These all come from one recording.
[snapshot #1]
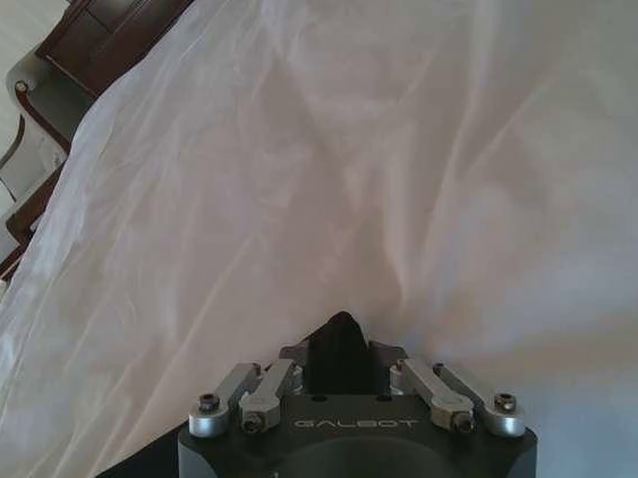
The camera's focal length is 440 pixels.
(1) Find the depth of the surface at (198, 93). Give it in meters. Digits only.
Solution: 0.627
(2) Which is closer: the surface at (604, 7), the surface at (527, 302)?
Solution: surface at (527, 302)
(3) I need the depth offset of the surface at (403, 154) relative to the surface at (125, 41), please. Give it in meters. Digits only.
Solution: -2.276
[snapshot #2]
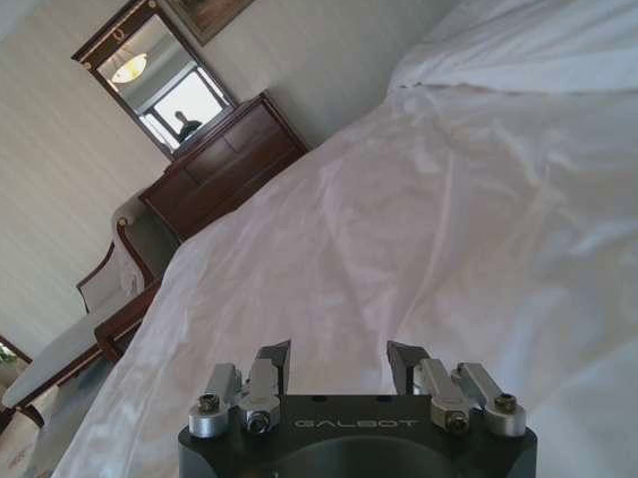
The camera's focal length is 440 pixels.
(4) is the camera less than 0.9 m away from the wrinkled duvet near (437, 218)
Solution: Yep.
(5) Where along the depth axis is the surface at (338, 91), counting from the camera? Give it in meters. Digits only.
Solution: 3.397
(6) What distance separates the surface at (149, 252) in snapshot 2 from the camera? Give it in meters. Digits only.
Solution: 3.133
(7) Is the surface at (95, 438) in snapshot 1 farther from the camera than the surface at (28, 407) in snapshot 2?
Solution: Nope.
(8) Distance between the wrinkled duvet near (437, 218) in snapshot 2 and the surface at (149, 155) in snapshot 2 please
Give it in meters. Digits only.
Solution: 3.284
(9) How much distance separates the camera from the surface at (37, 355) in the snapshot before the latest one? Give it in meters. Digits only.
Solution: 0.437
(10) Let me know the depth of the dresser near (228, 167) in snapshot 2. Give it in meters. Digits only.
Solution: 3.084
